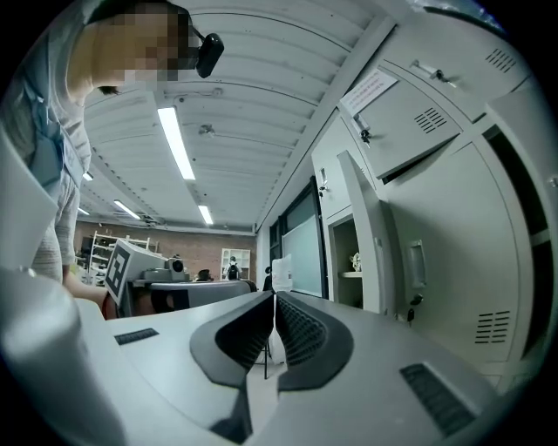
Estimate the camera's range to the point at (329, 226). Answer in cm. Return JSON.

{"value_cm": 56.8}

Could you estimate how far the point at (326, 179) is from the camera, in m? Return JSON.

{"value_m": 0.602}

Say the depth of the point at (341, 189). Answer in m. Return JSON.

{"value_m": 0.499}

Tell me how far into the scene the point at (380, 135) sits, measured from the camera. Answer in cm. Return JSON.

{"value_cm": 26.6}

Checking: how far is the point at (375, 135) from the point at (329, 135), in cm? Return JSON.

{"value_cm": 35.8}

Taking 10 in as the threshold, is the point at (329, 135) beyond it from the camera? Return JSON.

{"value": true}

